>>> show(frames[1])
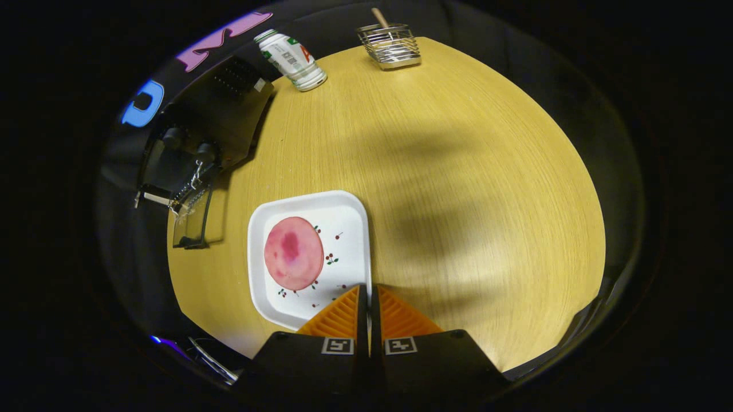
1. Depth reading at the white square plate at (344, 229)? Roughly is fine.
The camera is 18 cm from the white square plate at (344, 229).
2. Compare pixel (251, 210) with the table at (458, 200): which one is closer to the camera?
The nearer one is the table at (458, 200).
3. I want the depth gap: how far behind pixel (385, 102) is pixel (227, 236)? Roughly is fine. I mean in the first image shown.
Just about 4 cm.
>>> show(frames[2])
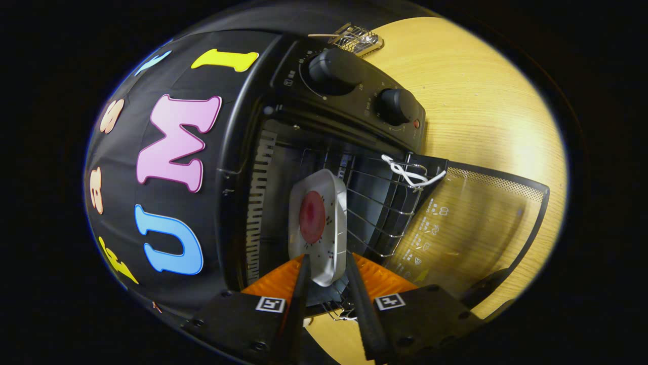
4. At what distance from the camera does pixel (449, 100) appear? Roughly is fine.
It's roughly 14 cm from the lens.
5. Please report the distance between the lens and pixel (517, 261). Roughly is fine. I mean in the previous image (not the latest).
Roughly 13 cm.
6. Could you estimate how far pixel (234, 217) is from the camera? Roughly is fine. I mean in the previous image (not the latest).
Approximately 25 cm.
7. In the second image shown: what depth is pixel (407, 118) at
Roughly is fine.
I'd estimate 11 cm.
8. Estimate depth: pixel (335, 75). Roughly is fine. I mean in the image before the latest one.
I'd say 26 cm.
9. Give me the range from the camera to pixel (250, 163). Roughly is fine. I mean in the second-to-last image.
Estimated at 26 cm.
